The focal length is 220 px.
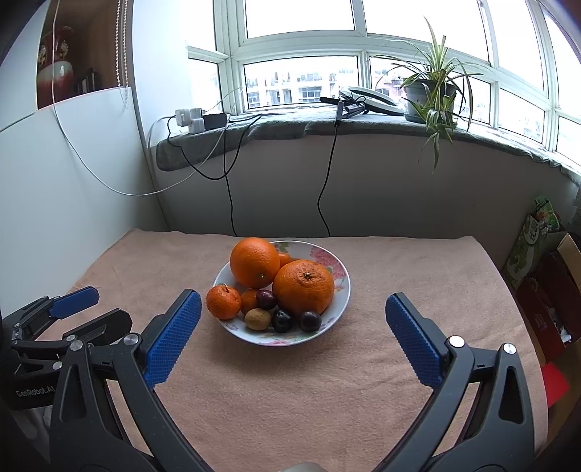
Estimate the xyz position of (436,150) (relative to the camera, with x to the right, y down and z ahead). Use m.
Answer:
(0.243, -0.132, 0.302)

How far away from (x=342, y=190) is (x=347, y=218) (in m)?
0.071

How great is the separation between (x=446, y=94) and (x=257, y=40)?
1.048 m

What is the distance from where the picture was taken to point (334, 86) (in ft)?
3.416

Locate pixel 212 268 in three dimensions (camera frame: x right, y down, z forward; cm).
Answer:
(-13.5, 6.7, 35.9)

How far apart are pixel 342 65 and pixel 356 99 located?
72.7cm

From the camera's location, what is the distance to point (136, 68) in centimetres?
38.9

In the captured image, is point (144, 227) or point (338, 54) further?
point (338, 54)

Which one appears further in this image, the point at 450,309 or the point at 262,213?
the point at 262,213

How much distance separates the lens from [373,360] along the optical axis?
0.202m

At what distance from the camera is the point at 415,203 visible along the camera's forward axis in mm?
478

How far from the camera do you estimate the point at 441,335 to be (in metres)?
0.066

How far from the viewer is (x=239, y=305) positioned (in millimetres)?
240

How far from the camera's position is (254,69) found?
3.351ft

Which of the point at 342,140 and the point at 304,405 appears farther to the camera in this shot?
the point at 342,140

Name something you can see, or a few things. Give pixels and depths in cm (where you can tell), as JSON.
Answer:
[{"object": "wall", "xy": [381, 188], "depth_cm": 47.4}, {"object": "desk", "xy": [399, 276], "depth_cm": 30.5}, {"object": "oranges", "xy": [255, 262], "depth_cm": 25.9}, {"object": "window", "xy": [301, 83]}]

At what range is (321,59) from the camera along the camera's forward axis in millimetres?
944

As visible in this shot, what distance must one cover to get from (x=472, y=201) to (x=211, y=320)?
641 mm
